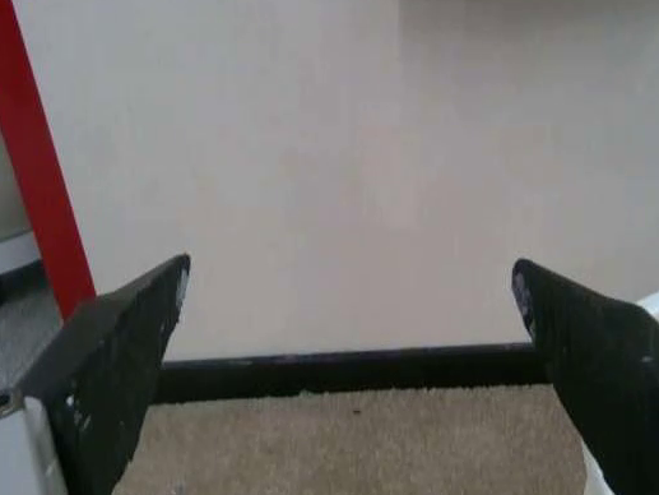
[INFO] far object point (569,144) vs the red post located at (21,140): red post located at (21,140)
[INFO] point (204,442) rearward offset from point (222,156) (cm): 7.5
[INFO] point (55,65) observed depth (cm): 42.4
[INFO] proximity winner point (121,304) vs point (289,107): point (121,304)
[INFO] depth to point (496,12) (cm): 41.5
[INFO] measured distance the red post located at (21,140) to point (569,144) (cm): 73.5
